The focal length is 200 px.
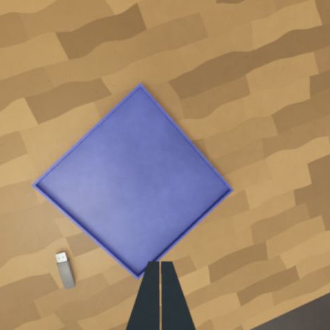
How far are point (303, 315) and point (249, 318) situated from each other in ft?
4.282

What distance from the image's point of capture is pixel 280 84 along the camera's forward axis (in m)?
0.280

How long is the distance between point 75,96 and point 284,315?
1.579m

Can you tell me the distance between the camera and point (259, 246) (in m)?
0.309

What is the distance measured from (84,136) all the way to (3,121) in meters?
0.095

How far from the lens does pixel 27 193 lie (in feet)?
0.799

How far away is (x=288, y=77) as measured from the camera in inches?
11.04

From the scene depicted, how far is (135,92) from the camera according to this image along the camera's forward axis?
0.246m

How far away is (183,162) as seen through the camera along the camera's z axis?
0.881ft

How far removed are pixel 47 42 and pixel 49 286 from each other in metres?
0.305

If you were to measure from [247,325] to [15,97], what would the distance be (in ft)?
1.506

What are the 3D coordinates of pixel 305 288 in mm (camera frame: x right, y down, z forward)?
(224, 198, 333)

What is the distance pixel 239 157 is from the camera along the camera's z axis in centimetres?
28.4

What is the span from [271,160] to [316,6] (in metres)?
0.209

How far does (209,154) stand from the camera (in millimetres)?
276

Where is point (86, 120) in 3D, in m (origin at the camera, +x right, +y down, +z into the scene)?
(-0.096, -0.055, 0.244)

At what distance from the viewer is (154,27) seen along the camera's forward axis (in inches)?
9.58

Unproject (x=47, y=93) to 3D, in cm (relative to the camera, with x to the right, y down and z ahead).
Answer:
(-13.9, -8.4, 23.3)
